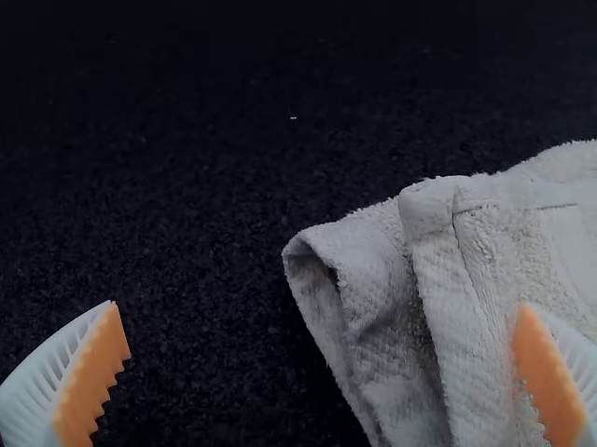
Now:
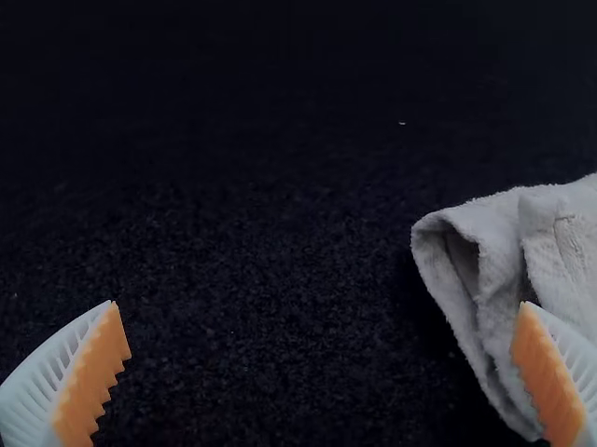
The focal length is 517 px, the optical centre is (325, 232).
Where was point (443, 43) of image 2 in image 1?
[354, 16]
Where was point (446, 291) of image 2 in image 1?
[328, 328]
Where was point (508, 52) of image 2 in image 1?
[434, 18]
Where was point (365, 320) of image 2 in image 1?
[232, 369]
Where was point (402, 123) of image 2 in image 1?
[293, 117]
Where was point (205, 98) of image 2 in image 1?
[76, 119]
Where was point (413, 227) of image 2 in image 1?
[283, 253]
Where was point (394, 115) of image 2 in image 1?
[282, 110]
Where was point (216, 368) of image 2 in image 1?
hidden
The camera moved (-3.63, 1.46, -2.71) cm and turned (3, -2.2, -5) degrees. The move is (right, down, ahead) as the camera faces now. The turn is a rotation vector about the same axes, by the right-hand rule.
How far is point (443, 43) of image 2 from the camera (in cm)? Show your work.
In image 1: (354, 16)
Lens distortion: too large to triangulate
Depth by eye ≈ 27.9 cm
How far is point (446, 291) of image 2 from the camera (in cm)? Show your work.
In image 1: (328, 328)
Lens distortion: small
With the camera's turn undone = (328, 328) rotated by (-3, 2.2, 5) degrees = (338, 357)
Disparity in x = 338 − 446 = -108 px
Pixels from centre = 338 − 325 = 13 px
Depth = (focal length × move right − pixels from centre × move ahead) / disparity = (517 × (-3.63) − 13 × (-2.71)) / (-108) = (-1876.71 − (-35.23)) / (-108) = -1841.48 / (-108) = 17.1 cm
